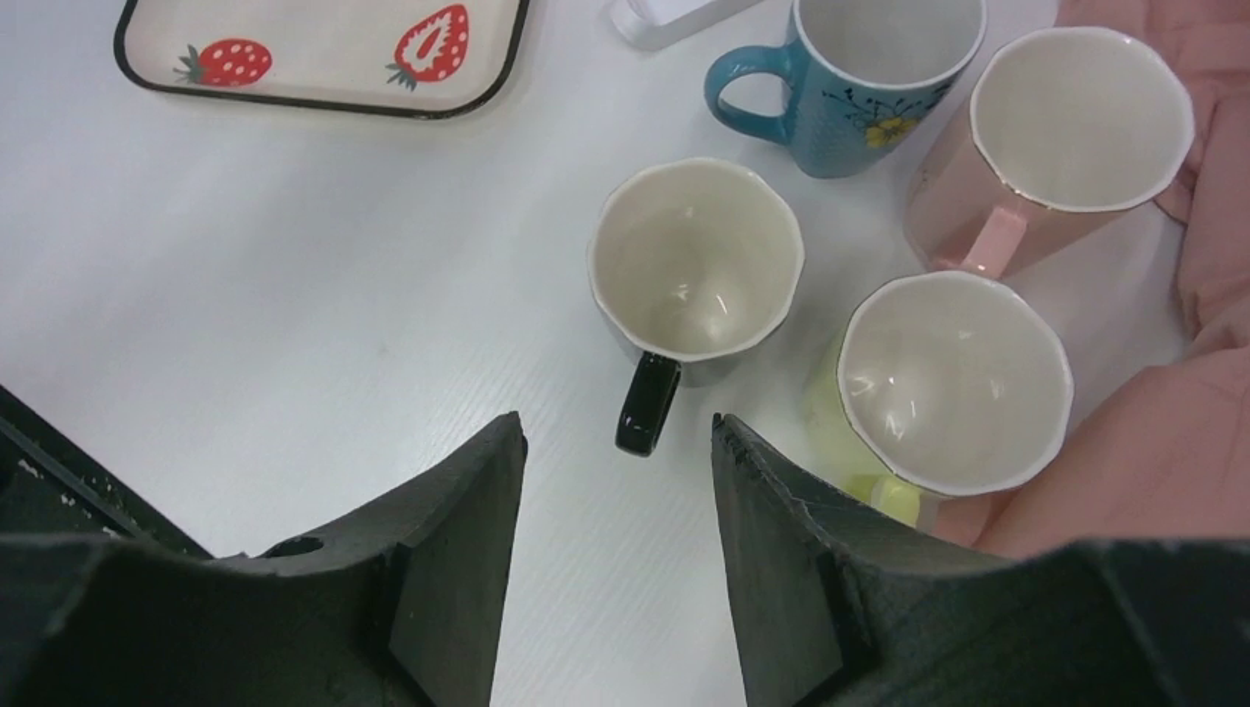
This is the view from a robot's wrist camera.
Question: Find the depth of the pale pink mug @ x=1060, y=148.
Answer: 0.264 m

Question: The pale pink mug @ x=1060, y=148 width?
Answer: 0.079 m

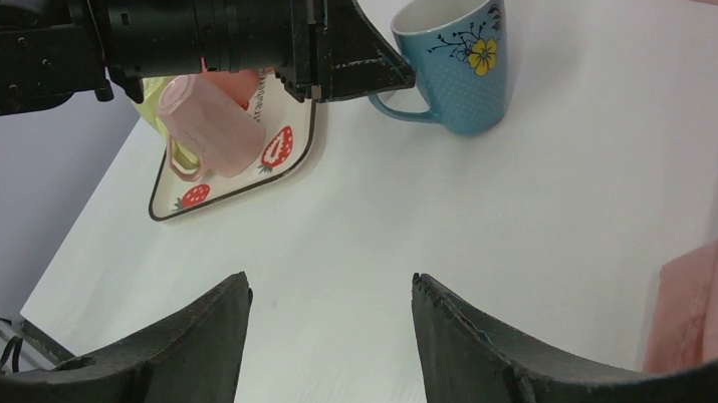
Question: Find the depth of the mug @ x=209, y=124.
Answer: 0.482 m

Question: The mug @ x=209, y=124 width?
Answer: 0.123 m

